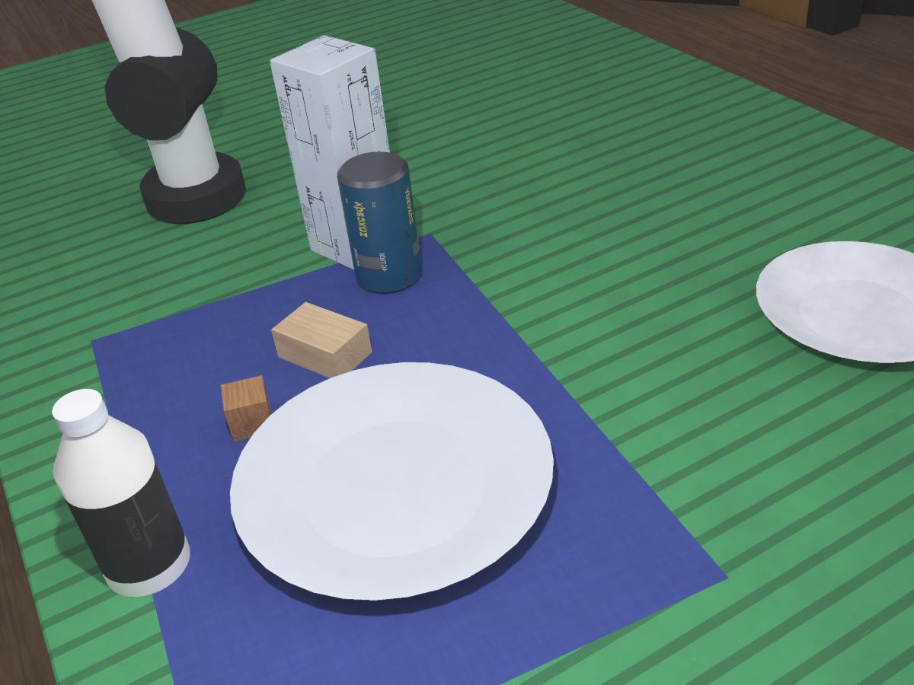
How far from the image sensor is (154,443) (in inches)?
30.86

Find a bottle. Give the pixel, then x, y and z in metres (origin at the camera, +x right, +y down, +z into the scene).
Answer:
(117,497), at (-0.215, 0.098, 0.605)

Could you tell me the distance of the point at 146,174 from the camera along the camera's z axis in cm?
108.9

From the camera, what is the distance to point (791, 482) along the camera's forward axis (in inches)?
27.23

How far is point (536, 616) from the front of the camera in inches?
24.45

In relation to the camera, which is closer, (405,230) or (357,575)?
(357,575)

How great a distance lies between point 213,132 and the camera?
1.243 m

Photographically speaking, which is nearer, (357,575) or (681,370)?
(357,575)

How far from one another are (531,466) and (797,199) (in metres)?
0.480

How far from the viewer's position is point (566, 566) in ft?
2.134

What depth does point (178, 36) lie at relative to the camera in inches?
39.10

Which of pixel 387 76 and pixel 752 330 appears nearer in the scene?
pixel 752 330

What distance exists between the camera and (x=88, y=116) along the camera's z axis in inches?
51.94

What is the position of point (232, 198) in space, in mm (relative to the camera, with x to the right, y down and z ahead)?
(-252, -162, 1071)

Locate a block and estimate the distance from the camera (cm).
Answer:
(245, 406), 75.9 cm

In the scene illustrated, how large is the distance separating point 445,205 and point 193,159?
28.0 cm

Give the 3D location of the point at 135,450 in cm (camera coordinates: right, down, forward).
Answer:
(-20.6, 7.0, 61.2)

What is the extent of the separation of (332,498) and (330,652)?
5.14 inches

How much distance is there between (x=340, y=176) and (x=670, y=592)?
464mm
